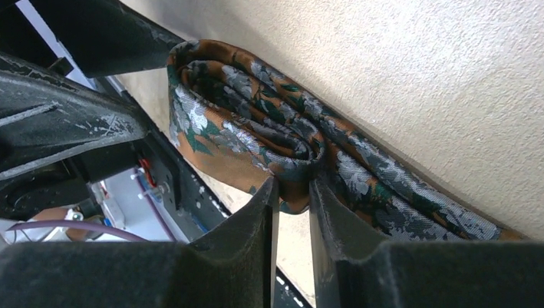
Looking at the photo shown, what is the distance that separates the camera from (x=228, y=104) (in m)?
0.166

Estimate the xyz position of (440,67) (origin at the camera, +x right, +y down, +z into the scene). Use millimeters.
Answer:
(51, -26, 97)

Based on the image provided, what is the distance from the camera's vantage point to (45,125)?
0.487 feet

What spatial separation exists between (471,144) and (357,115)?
0.044 meters

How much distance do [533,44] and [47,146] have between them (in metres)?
0.186

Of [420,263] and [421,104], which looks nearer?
[420,263]

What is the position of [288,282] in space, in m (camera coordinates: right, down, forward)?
(0.013, 0.097, 0.252)

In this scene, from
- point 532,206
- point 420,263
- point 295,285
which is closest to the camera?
point 420,263

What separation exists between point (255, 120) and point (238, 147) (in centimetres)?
1.9

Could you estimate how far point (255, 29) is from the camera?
0.525 feet

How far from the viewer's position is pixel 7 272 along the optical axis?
1.37 inches

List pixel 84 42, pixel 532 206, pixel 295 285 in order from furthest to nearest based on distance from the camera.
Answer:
pixel 295 285 > pixel 84 42 > pixel 532 206

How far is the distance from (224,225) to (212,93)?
0.093 m

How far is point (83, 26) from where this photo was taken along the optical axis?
187mm

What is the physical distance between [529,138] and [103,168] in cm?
37.3

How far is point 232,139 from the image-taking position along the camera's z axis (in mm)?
145

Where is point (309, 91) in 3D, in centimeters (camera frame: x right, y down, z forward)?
(1.7, -2.8, 14.8)

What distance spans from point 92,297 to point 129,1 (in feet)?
0.947

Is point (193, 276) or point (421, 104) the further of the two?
point (421, 104)

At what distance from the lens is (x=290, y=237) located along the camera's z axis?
222mm

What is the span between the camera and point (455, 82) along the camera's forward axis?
0.313 feet

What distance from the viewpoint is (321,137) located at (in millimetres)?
139

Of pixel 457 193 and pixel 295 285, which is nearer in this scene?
pixel 457 193
